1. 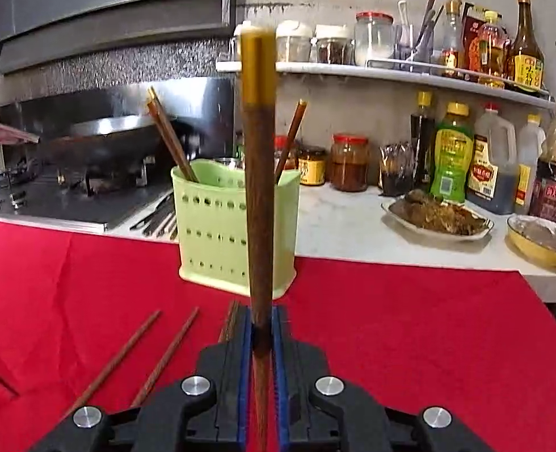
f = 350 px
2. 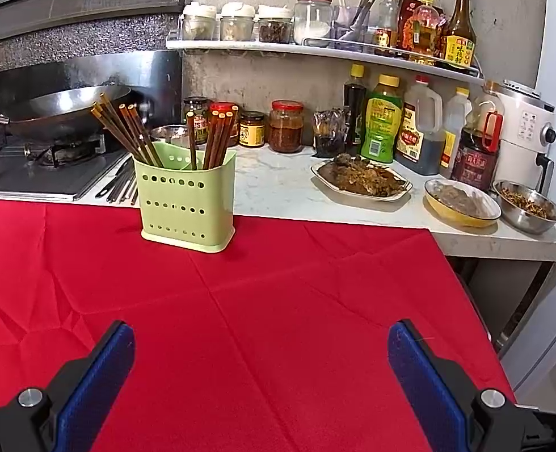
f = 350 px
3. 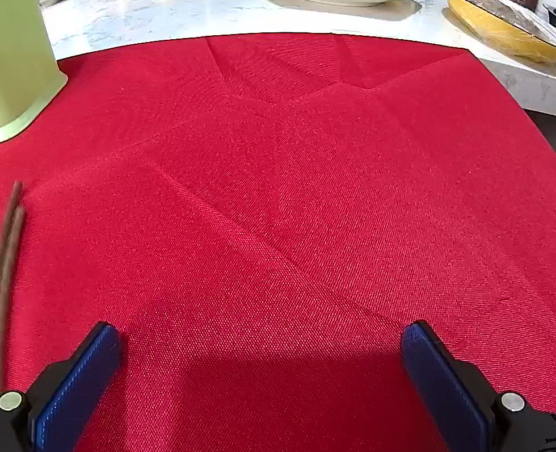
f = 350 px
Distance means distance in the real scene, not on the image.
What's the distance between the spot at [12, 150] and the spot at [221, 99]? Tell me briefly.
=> Approximately 14.3 cm.
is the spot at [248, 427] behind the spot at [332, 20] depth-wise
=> Nope
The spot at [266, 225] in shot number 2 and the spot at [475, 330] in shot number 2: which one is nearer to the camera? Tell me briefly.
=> The spot at [475, 330] in shot number 2 is closest.
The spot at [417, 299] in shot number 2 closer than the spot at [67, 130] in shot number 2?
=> Yep
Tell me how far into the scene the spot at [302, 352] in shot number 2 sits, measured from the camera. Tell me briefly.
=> Looks like 37.1 cm.
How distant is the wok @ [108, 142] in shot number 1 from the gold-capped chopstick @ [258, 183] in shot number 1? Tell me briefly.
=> About 65.6 cm apart.
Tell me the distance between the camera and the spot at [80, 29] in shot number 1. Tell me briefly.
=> I'd say 78.7 cm.
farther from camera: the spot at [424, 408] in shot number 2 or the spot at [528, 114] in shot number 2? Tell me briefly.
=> It would be the spot at [528, 114] in shot number 2.
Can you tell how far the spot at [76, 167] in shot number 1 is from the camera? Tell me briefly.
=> About 65.6 cm.
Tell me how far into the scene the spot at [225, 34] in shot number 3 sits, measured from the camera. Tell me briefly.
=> It's roughly 25.9 cm from the lens.
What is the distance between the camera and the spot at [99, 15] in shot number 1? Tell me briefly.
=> 76.7 cm from the camera.
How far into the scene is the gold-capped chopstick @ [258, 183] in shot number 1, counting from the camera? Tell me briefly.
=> 7.0 cm, roughly.
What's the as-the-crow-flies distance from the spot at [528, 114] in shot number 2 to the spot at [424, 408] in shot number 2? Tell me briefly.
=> Best guess: 92.0 cm.
